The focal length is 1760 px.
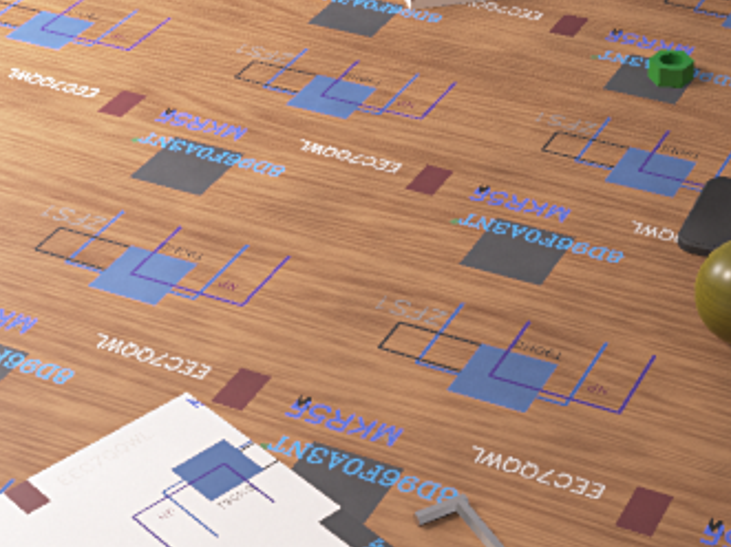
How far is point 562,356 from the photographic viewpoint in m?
0.91

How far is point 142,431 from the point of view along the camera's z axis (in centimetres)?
87.1

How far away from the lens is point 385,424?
0.87 metres

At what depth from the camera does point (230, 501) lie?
82.6cm
